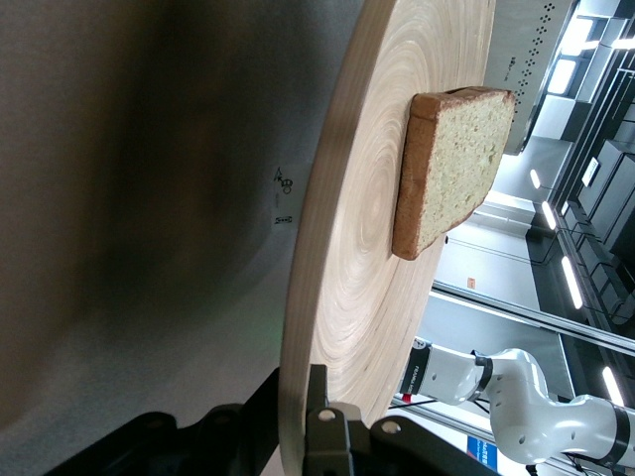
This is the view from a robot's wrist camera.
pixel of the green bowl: not in frame
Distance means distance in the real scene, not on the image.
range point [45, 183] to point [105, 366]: 6.7 centimeters
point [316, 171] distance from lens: 10.4 centimeters
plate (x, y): [346, 297]
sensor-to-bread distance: 19.2 centimeters
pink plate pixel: pink plate not found
